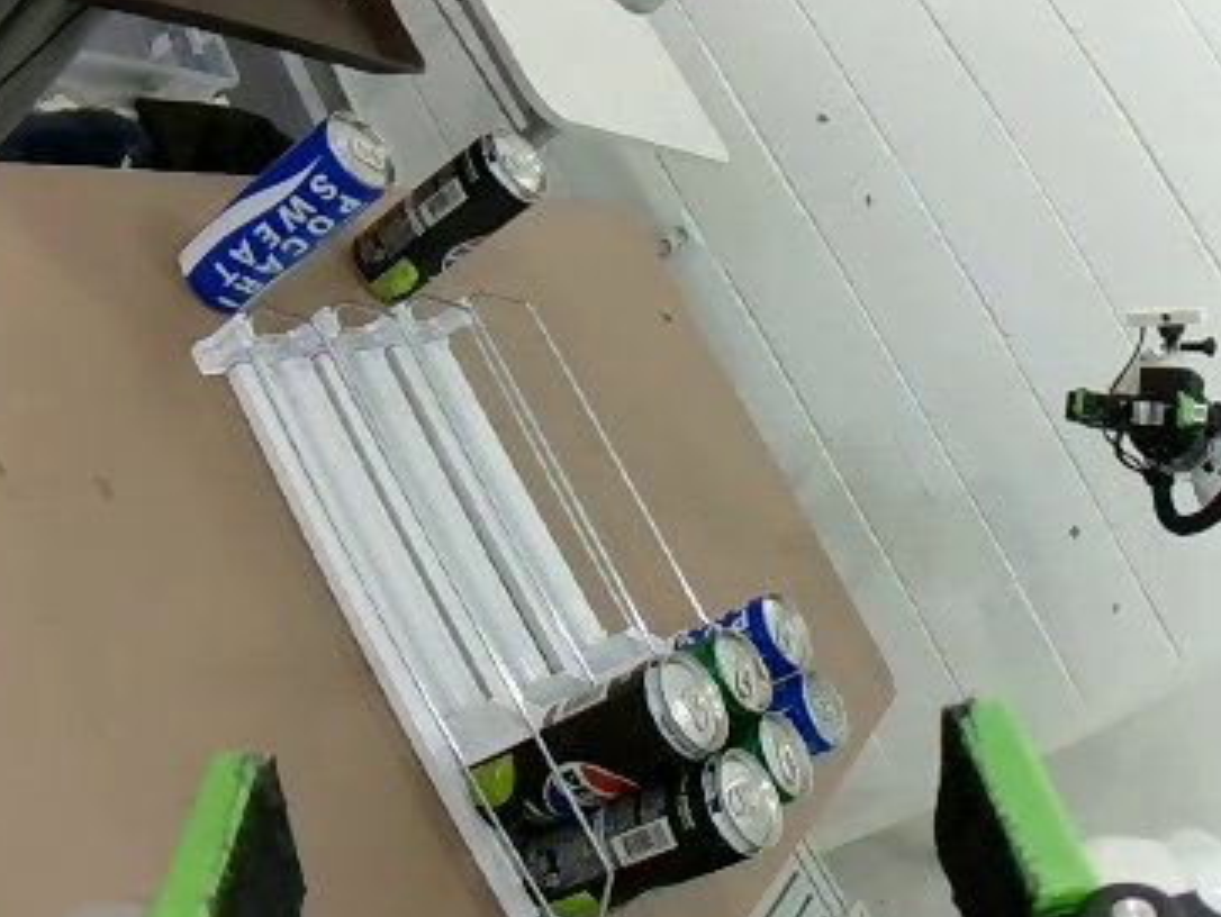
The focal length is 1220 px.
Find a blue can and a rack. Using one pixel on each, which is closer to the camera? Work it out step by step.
Blue can: at (328, 176), depth ≈ 62.0 cm
Rack: at (477, 581), depth ≈ 72.9 cm
Comparison: 62.0 < 72.9
Answer: blue can
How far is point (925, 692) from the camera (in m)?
2.13
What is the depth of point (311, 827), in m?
0.53
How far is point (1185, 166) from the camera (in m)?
1.92
